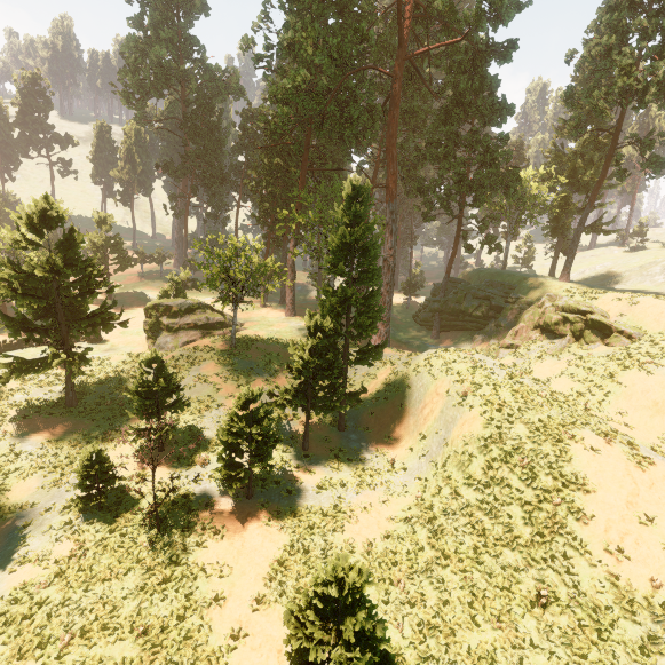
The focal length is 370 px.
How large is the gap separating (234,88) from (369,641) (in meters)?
73.6

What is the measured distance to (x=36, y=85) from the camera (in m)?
75.1

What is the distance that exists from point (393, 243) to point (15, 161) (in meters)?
87.9

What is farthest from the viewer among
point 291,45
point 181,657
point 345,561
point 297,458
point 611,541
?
point 291,45

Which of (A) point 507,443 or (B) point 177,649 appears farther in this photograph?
(A) point 507,443

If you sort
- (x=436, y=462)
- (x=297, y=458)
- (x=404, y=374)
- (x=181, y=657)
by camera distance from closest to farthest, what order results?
(x=181, y=657) → (x=436, y=462) → (x=297, y=458) → (x=404, y=374)

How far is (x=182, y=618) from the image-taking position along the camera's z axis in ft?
43.5

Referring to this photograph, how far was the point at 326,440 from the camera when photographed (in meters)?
24.4

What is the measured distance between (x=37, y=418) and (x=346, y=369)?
20.7m

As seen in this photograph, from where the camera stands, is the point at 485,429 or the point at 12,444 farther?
the point at 12,444

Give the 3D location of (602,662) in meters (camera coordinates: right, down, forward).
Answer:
(7.98, 9.71, 10.89)

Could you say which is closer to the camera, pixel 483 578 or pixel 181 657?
pixel 181 657

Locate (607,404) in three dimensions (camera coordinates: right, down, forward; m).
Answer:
(16.45, 4.29, 21.70)

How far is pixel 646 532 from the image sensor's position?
13.4 metres

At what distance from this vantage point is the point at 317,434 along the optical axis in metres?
25.0

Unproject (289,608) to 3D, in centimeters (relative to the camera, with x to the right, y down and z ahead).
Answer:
(-110, 708, 961)

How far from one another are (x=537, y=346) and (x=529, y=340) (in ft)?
6.21

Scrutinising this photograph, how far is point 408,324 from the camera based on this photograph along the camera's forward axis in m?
49.6

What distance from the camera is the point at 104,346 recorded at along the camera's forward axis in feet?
120

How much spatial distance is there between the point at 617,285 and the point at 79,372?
58267 millimetres

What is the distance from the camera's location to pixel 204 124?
5813cm

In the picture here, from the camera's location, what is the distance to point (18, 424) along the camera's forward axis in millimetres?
24075

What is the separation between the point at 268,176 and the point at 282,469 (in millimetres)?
36335
